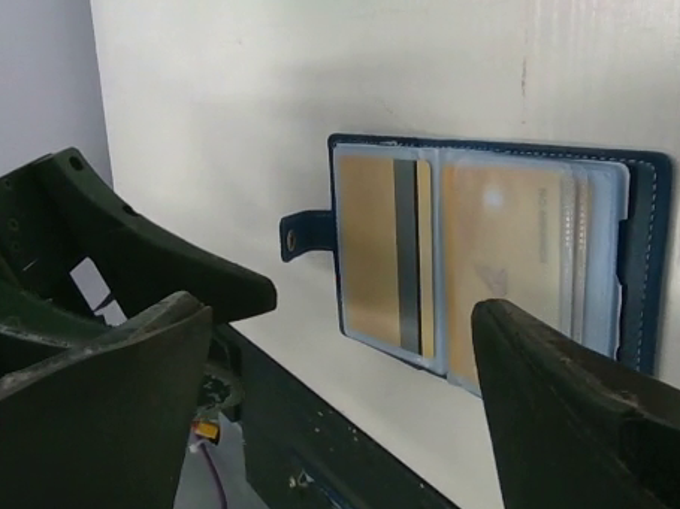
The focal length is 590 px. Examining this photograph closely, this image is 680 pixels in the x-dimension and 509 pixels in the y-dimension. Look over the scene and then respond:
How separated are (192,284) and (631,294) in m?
0.18

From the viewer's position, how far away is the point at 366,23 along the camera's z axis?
25.6cm

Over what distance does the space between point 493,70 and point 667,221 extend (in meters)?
0.08

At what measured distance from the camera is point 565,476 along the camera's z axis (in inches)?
3.54

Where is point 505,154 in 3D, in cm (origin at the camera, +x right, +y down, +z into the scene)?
(5.7, -3.4, 20.0)

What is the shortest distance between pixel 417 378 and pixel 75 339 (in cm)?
15.1

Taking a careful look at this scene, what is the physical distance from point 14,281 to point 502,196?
19.1 cm

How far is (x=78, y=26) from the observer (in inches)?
26.81

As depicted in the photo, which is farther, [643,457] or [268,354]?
[268,354]

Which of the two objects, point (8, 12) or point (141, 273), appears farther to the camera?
point (8, 12)

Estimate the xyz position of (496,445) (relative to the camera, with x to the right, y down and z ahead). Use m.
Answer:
(0.035, 0.042, 0.131)

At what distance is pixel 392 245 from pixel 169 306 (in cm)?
14.1

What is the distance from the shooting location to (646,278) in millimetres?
170

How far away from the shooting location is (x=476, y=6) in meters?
0.20

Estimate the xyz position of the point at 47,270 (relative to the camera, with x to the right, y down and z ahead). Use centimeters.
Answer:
(-12.5, 0.7, 25.1)

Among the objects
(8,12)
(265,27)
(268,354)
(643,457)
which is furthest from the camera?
(8,12)

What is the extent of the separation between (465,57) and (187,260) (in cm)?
14.8

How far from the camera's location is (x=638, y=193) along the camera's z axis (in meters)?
0.17

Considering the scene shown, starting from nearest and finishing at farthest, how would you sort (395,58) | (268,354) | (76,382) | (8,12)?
(76,382) → (395,58) → (268,354) → (8,12)

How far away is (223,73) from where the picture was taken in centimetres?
38.6

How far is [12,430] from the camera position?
0.07 m

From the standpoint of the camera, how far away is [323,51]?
0.29m

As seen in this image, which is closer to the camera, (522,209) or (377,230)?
(522,209)
